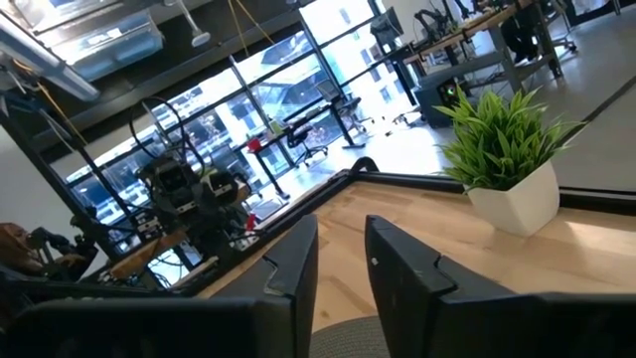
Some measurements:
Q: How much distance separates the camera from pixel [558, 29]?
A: 346.4 centimeters
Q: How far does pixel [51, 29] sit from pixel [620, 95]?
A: 447.3 centimeters
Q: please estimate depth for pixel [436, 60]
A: 347.3 centimeters
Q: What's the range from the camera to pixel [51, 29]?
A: 276.7 centimeters
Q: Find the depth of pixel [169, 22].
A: 372.2 centimeters
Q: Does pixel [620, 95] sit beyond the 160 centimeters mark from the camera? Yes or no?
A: yes
